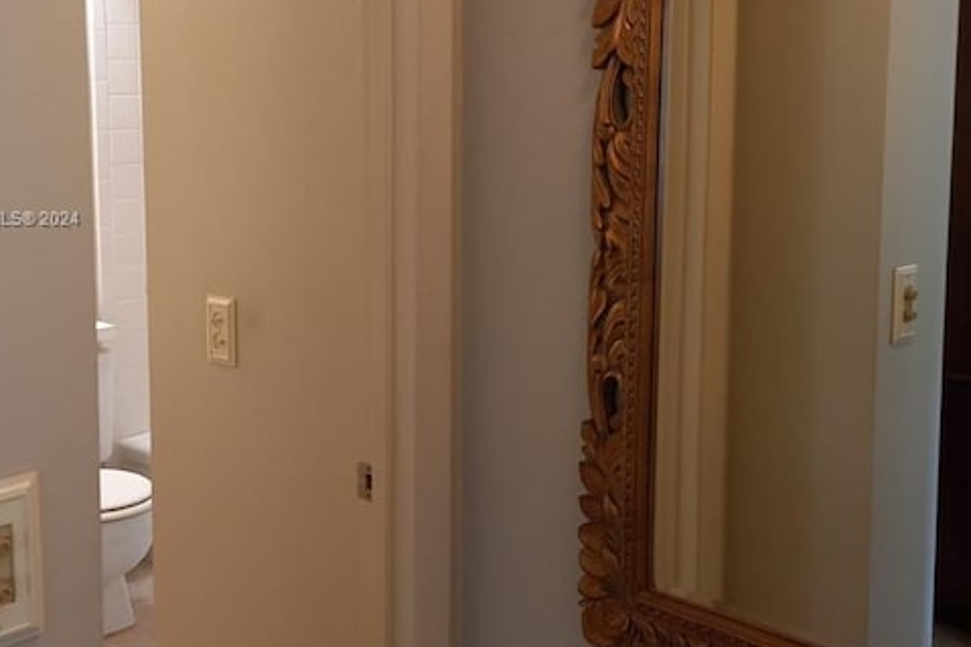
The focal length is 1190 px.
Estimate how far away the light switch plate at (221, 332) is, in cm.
228.1
